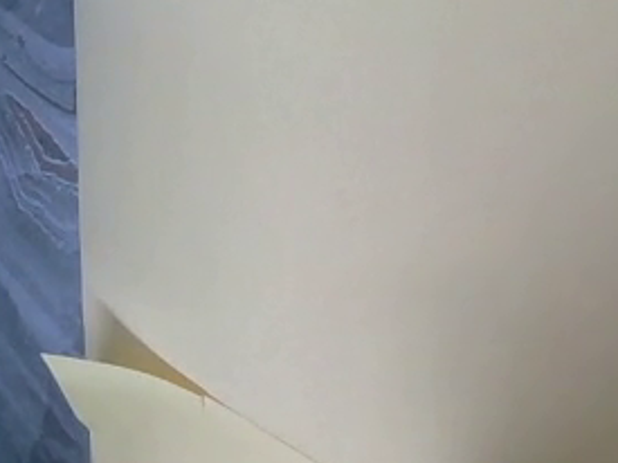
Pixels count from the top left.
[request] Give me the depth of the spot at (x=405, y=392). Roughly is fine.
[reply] Its depth is about 0.10 m.
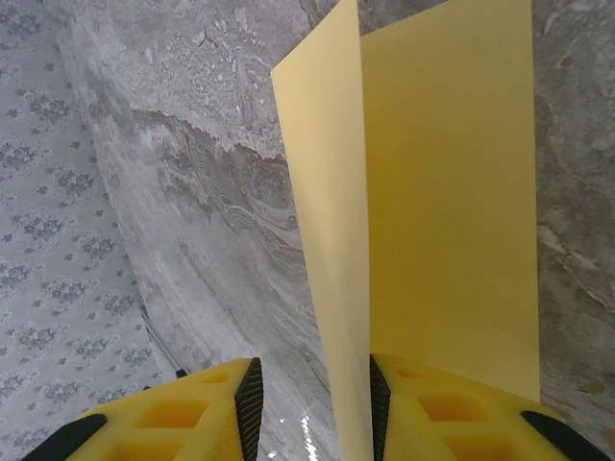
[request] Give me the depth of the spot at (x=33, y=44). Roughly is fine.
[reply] Its depth is about 0.54 m.
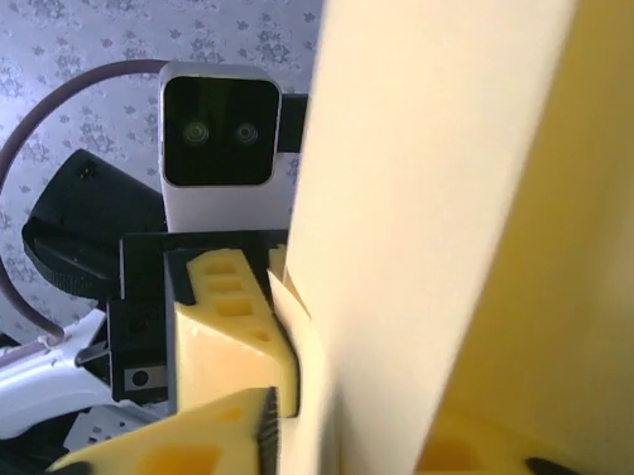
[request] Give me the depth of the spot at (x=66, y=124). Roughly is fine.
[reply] Its depth is about 0.57 m.
